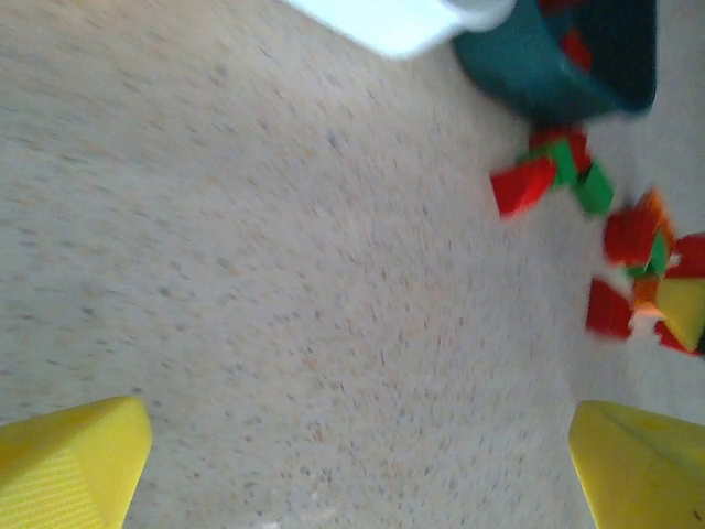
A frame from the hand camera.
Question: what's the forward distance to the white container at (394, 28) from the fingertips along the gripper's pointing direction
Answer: About 7.1in, forward only.

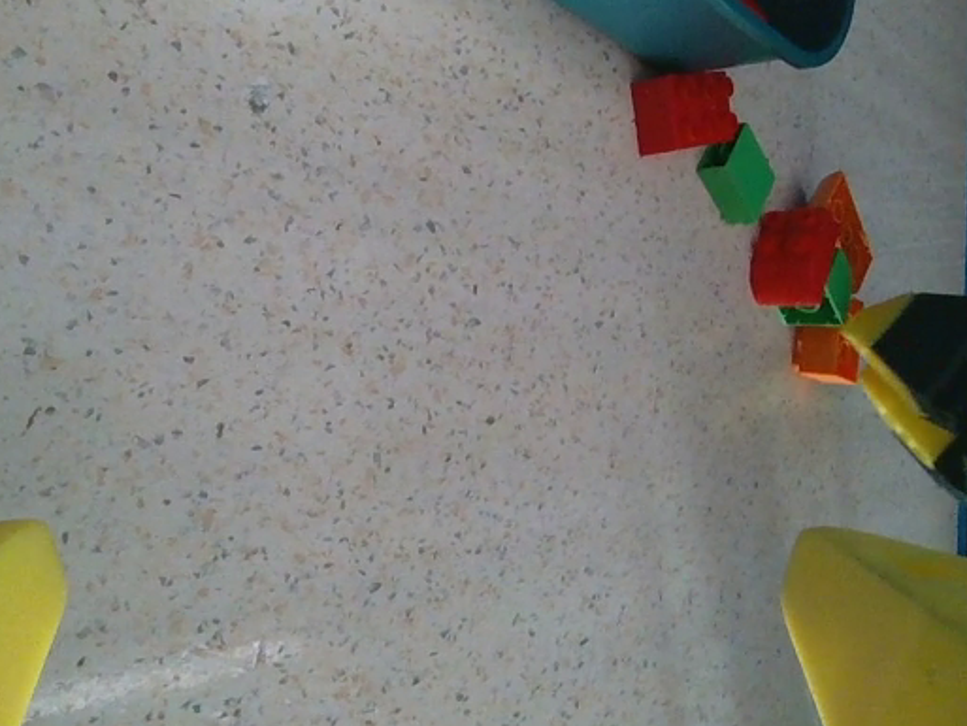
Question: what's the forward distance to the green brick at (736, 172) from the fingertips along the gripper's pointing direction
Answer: About 10.6in, forward only.

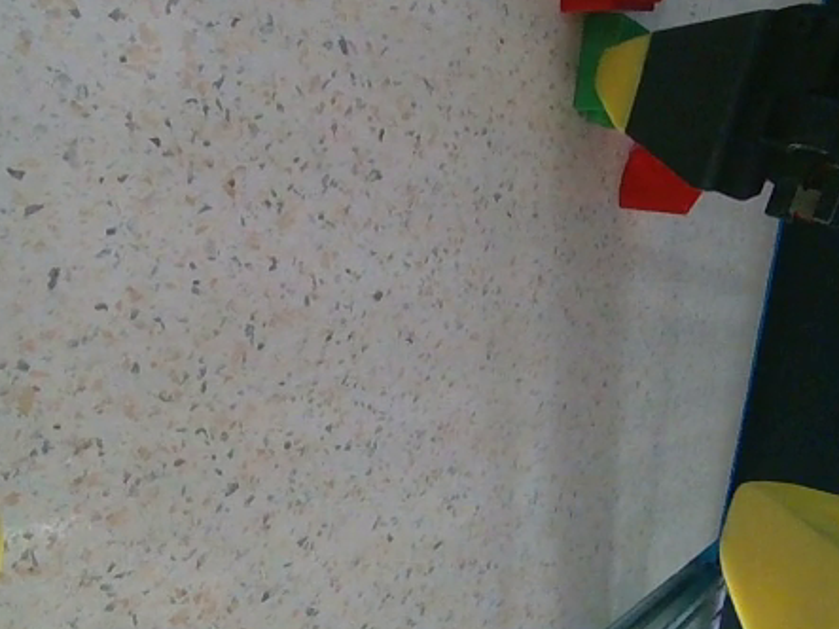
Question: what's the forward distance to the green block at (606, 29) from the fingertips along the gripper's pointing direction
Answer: About 9.4in, forward only.

